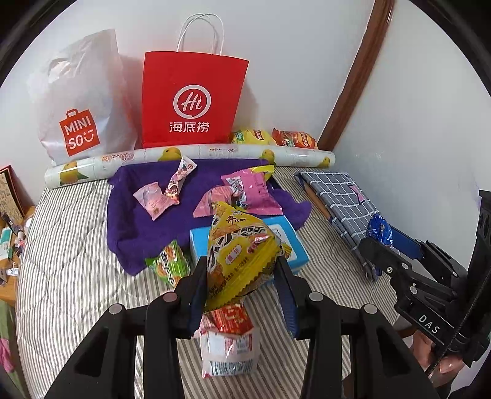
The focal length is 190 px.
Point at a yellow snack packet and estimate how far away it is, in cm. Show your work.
Position in the image: (244, 248)
Opposite edges: (207, 256), (275, 260)
Size in pixels = sqrt((275 - 207)^2 + (260 - 256)^2) = 68 px
Actual size ≈ 4.0 cm
Distance from the camera = focal length * actual size / size in pixels = 190 * 4.0 / 68 = 11.2 cm
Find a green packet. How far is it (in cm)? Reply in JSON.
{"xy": [171, 266], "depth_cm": 21.5}
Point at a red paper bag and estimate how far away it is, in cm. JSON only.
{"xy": [191, 92], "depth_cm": 33.4}
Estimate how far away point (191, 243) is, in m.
0.251
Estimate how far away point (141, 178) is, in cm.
35.7
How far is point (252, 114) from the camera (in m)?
0.551
